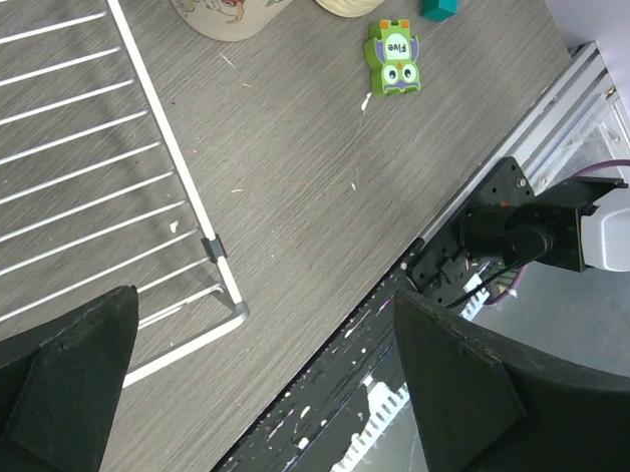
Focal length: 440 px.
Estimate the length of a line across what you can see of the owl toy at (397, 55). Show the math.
True size ≈ 5.4 cm
Edges: (366, 59), (417, 54)
Size in the image = √((417 − 366)² + (59 − 54)²) = 51 px
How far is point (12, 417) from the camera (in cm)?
7.8
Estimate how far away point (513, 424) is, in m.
0.07
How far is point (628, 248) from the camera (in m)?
0.33
